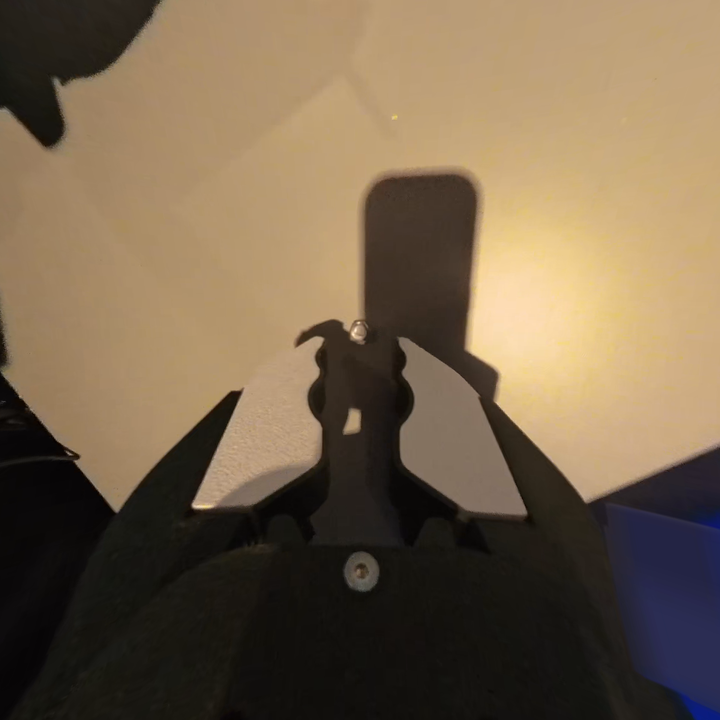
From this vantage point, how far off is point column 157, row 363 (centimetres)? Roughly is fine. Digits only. 20
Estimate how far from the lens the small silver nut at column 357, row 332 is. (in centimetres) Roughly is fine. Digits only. 15
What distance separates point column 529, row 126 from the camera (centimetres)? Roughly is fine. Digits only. 11
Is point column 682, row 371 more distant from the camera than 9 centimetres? yes
